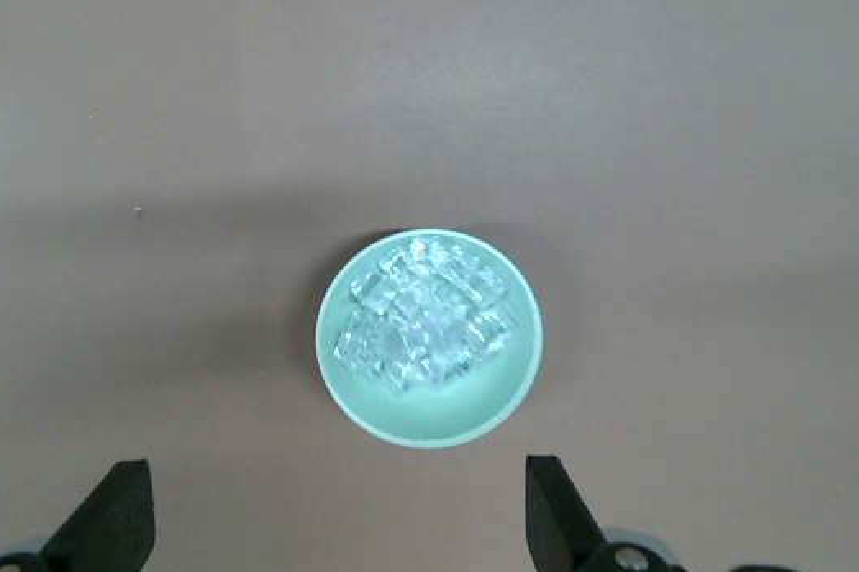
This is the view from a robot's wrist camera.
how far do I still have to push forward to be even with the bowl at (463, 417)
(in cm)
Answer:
~22 centimetres
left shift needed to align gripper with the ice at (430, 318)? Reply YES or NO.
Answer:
NO
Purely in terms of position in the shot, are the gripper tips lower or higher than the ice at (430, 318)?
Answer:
lower
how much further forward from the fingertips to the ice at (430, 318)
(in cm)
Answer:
~23 centimetres
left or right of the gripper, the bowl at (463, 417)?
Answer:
right
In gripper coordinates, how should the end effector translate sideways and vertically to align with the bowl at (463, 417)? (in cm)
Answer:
right 6 centimetres / down 8 centimetres
